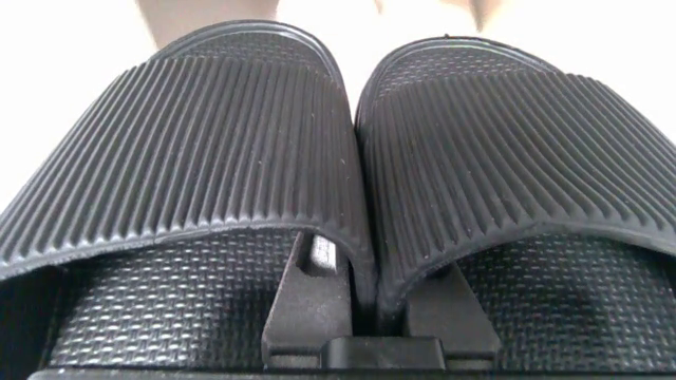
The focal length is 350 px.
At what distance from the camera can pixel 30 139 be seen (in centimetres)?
32.0

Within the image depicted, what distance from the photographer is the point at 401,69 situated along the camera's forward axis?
0.485ft

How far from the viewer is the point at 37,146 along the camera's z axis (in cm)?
32.8

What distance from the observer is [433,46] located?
0.157m

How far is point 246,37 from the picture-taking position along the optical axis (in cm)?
15.2

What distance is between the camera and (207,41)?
0.146m

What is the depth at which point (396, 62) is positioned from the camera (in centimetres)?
15.1
